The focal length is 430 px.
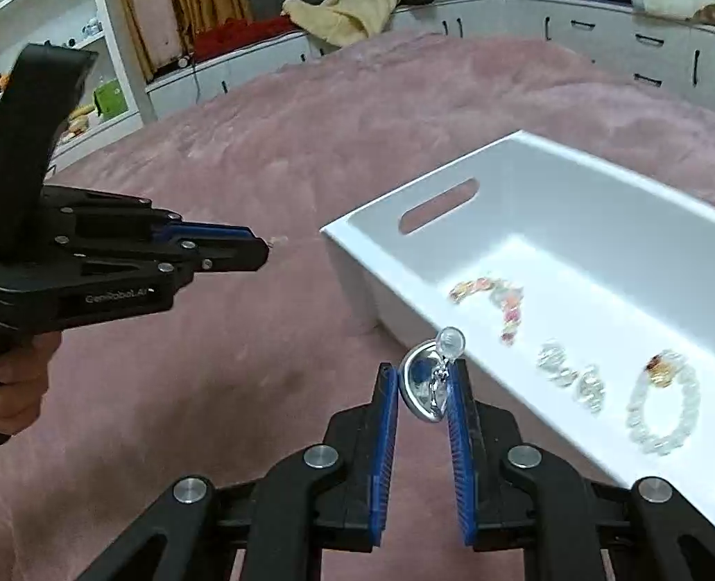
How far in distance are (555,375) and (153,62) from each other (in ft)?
6.217

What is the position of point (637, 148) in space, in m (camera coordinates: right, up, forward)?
(0.336, 0.173, 0.414)

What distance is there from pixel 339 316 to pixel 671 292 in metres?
0.255

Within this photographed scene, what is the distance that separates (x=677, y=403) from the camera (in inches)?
8.16

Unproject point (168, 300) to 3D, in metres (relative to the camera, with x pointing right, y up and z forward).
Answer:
(-0.079, -0.005, 0.164)

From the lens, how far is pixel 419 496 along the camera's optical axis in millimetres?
222

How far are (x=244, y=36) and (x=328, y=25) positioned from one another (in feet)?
1.209

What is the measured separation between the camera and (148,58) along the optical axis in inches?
57.22

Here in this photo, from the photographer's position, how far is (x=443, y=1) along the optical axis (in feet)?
5.353

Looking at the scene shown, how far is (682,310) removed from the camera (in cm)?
23.2

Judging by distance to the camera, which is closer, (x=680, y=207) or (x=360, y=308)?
(x=680, y=207)

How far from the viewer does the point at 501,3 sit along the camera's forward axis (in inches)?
67.30

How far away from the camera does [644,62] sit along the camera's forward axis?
1181 millimetres

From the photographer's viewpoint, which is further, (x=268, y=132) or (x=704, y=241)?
(x=268, y=132)

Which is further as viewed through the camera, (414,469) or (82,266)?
(414,469)

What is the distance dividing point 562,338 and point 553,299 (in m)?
0.040

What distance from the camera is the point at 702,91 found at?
993mm

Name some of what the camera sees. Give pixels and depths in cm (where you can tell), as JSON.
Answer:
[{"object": "silver heart earring", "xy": [424, 387], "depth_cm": 11.8}, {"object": "white bead bracelet", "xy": [664, 404]}, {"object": "pink bead bracelet", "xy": [512, 300]}]
